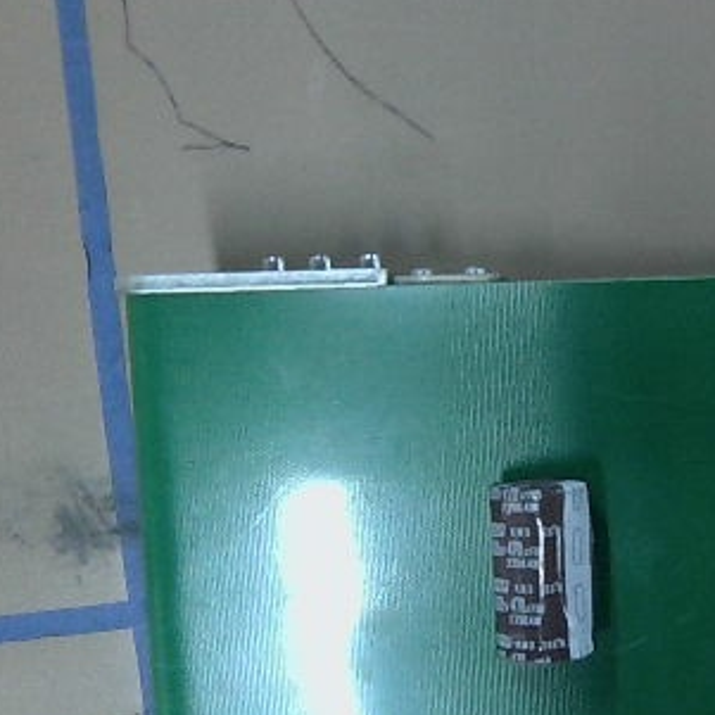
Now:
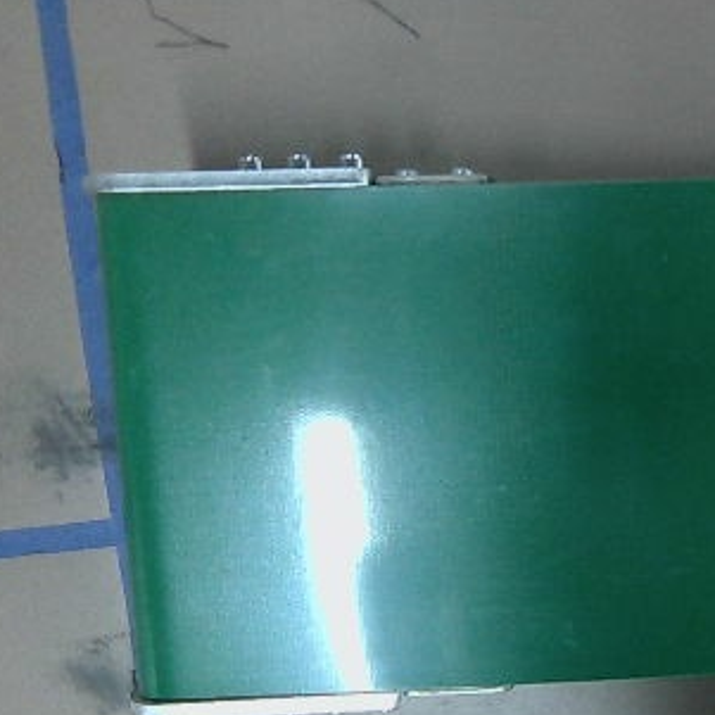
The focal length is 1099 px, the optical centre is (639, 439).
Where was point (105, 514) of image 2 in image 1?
[123, 597]
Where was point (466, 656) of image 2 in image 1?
out of view
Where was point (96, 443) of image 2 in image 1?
[115, 528]
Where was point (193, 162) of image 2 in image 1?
[216, 260]
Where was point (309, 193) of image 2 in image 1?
[330, 293]
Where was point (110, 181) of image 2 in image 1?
[140, 283]
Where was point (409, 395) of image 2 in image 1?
[422, 484]
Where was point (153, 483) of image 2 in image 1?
[174, 569]
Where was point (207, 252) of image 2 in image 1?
[231, 349]
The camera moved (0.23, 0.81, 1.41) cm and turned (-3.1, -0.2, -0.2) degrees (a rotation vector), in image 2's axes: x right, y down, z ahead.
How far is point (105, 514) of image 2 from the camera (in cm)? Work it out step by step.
Same point in image 1: (123, 597)
Lens distortion: small
Without the rotation = (123, 597) rotated by (3.1, 0.2, 0.2) degrees = (130, 535)
Disparity in x = 130 - 105 = 25 px
Pixels from centre = 130 - 639 = -509 px
Depth = (focal length * move right - pixels from centre * move ahead) / disparity = (1099 * 0.23 - (-509) * 1.41) / 25 = (252.77 - (-717.69)) / 25 = 970.46 / 25 = 38.8 cm
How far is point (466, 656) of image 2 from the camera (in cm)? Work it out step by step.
Same point in image 1: out of view, so can't triangulate
Depth: about 33.8 cm
